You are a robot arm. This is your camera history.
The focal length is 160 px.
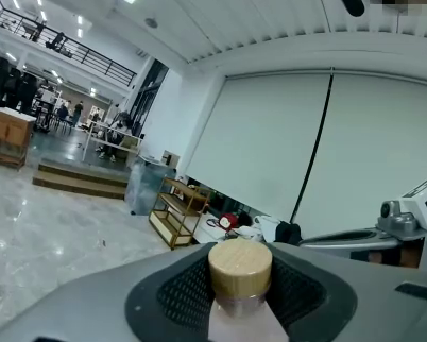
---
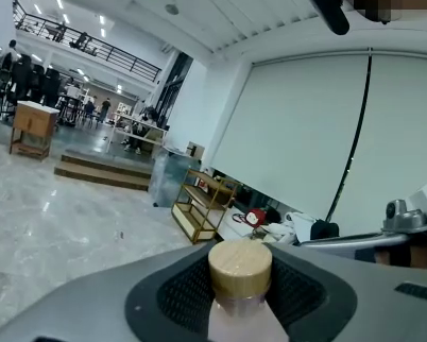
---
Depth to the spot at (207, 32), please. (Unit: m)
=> Depth: 2.20 m.
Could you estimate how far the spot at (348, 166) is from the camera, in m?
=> Close to 1.08 m.
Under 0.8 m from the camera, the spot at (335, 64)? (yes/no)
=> No.
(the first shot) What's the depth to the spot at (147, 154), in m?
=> 3.30 m.
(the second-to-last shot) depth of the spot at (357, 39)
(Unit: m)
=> I'd say 0.91 m.
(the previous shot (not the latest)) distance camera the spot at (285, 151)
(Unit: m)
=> 1.61 m or so.
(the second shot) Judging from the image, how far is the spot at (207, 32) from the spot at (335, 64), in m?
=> roughly 2.10 m
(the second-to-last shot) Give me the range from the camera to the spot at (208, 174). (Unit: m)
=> Roughly 2.28 m from the viewpoint.
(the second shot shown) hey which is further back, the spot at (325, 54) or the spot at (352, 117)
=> That would be the spot at (325, 54).
